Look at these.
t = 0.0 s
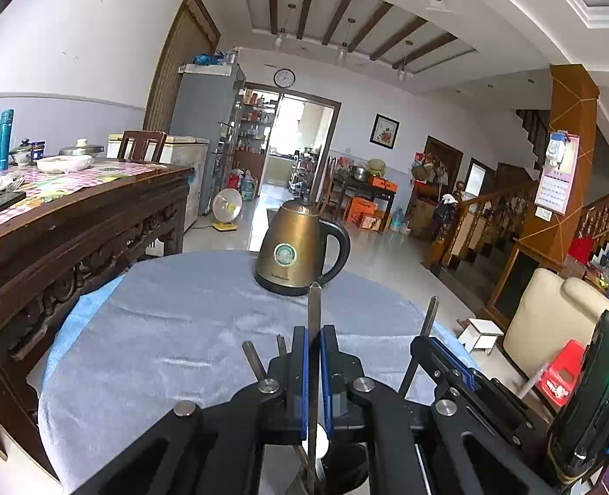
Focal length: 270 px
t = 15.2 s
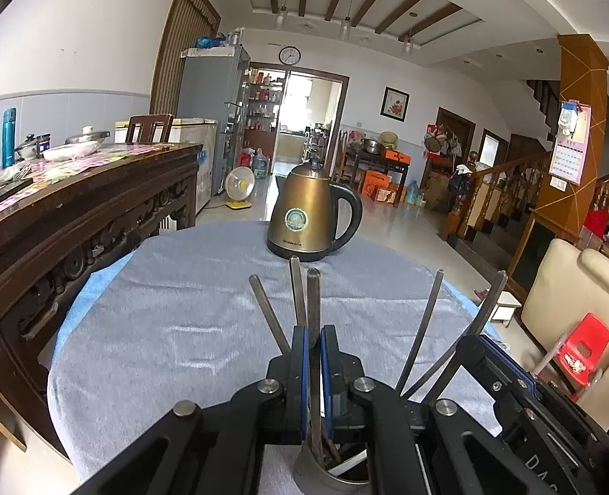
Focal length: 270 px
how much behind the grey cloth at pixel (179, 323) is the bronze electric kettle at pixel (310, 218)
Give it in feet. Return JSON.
{"result_ft": 0.7}
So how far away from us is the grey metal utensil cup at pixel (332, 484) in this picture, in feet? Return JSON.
{"result_ft": 0.5}
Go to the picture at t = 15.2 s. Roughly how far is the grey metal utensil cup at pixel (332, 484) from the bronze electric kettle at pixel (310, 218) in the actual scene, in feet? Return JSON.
{"result_ft": 1.7}
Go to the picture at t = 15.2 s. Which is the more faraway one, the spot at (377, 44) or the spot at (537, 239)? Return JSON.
{"result": "spot at (377, 44)"}
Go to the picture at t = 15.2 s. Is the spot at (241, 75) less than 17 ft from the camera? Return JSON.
{"result": true}
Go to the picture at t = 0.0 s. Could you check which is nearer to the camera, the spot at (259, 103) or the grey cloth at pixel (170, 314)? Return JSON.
{"result": "grey cloth at pixel (170, 314)"}
